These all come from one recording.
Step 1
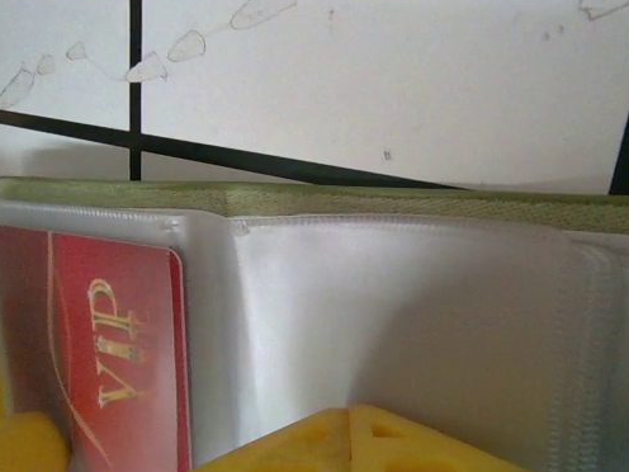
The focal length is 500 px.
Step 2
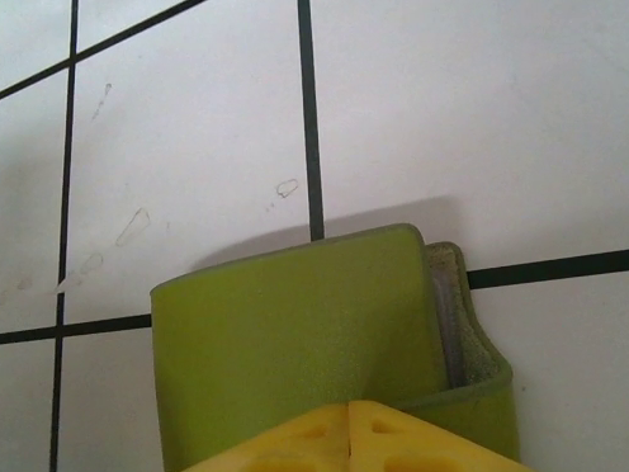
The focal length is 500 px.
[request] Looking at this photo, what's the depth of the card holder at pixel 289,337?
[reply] It's 10.3 centimeters away.
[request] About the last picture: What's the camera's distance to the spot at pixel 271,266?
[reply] It's 10.8 centimeters away.
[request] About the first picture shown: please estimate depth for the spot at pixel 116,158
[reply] The depth is 12.2 centimeters.
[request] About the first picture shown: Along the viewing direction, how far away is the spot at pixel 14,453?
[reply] 10.5 centimeters.
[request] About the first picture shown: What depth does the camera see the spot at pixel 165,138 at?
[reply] 11.3 centimeters from the camera.
